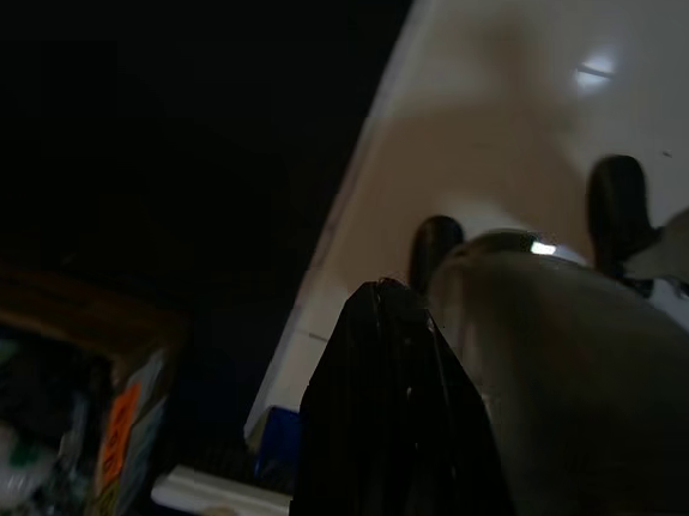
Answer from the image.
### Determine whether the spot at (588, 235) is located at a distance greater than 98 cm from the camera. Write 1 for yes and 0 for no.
0

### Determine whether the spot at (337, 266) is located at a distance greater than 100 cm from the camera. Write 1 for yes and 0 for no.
0

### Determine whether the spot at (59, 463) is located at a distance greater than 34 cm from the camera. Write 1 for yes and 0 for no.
1

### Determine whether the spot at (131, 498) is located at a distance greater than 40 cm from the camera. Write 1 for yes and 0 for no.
1

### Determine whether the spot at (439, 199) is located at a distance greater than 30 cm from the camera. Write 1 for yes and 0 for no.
1

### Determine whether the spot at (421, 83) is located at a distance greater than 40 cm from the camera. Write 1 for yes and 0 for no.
1

